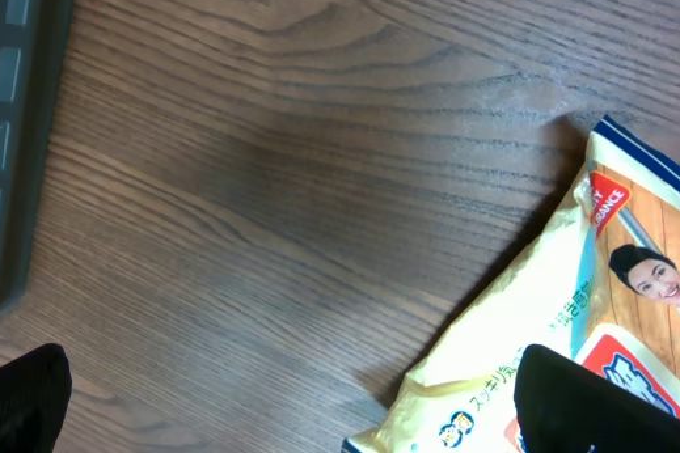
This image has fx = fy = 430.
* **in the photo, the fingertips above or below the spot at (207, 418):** above
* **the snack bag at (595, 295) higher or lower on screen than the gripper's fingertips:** higher
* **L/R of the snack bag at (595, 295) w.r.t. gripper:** right
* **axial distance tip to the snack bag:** 3 inches
